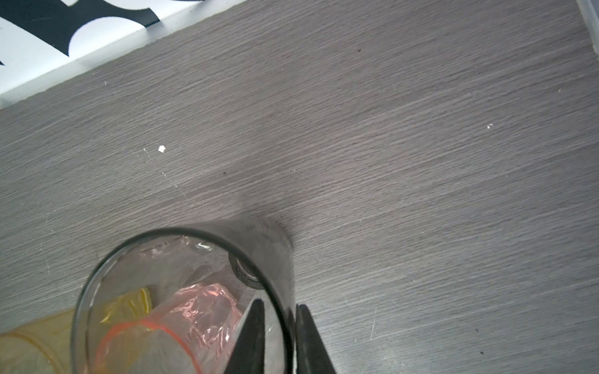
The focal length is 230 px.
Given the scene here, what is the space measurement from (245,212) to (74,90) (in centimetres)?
23.6

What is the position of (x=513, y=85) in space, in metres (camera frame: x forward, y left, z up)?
(0.207, -0.185, 0.083)

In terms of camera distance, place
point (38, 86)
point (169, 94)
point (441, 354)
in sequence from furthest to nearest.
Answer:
point (38, 86)
point (169, 94)
point (441, 354)

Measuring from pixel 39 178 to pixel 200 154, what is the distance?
0.640 ft

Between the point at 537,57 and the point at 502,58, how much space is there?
26 millimetres

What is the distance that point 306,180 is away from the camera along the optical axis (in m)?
0.216

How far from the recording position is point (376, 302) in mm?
207

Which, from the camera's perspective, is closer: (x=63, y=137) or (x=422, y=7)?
(x=422, y=7)

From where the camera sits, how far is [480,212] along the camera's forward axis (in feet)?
0.672

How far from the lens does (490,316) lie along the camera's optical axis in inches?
7.91

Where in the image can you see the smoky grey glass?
(274, 241)

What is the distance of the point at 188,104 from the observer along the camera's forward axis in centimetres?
22.7

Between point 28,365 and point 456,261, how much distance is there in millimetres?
320

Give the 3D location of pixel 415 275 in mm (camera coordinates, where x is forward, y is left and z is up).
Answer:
(206, -102, -73)

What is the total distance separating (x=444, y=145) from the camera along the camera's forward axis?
0.685ft

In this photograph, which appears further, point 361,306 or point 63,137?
point 63,137

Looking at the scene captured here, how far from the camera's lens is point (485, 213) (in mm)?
204

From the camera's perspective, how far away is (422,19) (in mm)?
215
